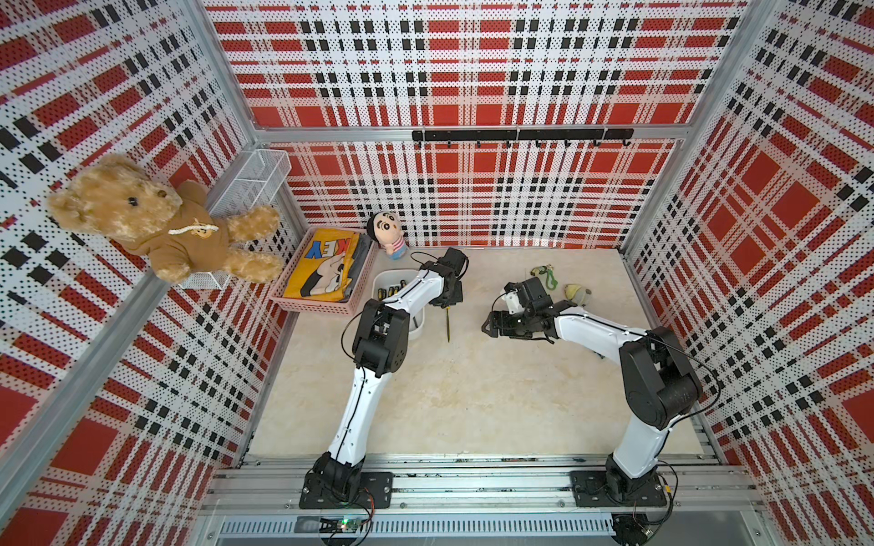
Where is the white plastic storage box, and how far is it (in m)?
(383, 278), 1.079 m
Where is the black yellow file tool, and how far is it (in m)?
(447, 316), 1.047 m
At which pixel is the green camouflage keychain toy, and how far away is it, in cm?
(535, 271), 115.5 cm
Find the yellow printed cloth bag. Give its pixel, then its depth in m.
(325, 266), 1.091 m
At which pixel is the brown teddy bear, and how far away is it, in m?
(183, 234), 0.560 m
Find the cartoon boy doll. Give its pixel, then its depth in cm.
(383, 227), 110.3 cm
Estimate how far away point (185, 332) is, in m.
0.697
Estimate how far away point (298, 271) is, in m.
1.093
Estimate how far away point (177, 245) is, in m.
0.557
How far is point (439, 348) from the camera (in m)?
0.975
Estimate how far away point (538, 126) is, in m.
0.923
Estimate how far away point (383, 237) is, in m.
1.108
